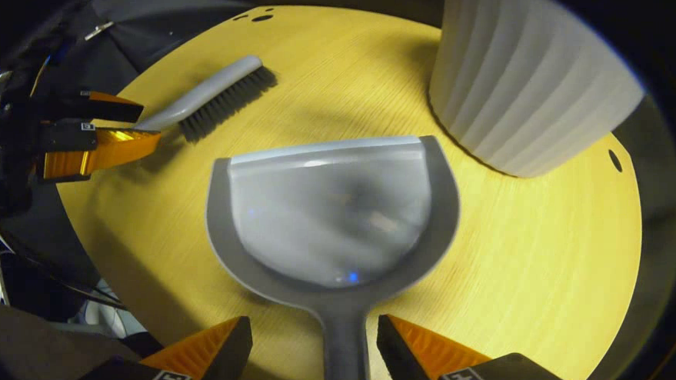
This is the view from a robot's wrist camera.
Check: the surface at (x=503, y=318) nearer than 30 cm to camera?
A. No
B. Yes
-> B.
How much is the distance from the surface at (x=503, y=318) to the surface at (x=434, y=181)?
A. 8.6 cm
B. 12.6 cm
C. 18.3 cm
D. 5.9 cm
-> C.
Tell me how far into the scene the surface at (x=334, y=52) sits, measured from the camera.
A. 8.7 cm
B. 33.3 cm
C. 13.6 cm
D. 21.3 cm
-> B.
